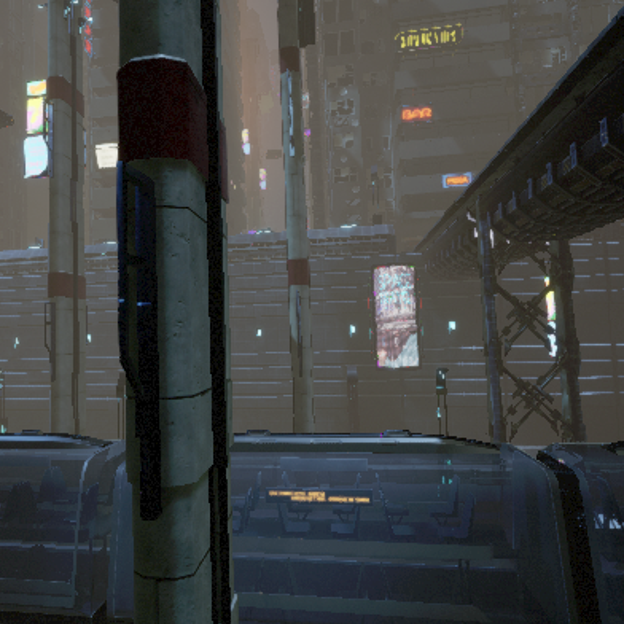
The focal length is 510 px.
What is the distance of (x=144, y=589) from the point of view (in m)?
5.13

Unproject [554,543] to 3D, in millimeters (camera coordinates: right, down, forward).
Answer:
(3971, 3853, 9234)

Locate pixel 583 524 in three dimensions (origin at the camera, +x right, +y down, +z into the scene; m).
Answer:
(4.41, 3.51, 9.22)

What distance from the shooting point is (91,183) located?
5080cm

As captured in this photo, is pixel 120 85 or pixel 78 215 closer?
pixel 120 85

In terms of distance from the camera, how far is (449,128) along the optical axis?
43336mm

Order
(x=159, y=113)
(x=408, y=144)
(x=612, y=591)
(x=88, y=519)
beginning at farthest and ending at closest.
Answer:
1. (x=408, y=144)
2. (x=612, y=591)
3. (x=88, y=519)
4. (x=159, y=113)

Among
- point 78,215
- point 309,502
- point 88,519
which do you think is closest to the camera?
point 309,502

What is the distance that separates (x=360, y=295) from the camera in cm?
3329

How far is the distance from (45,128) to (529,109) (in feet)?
131

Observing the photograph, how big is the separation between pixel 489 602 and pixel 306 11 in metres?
22.6

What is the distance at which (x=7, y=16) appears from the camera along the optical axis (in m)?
56.9

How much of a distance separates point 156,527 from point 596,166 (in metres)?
11.5

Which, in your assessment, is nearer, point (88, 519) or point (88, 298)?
point (88, 519)

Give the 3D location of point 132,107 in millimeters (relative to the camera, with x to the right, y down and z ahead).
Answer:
(-1941, -2208, 5218)

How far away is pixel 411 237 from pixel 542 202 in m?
31.5

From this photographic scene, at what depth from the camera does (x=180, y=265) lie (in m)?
5.26

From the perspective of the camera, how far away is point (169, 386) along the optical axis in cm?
513

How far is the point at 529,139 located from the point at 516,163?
133 cm

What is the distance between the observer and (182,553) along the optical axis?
517 centimetres

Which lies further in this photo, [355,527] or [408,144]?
[408,144]

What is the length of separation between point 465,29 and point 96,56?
33.9m

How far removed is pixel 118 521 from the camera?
9.50 metres
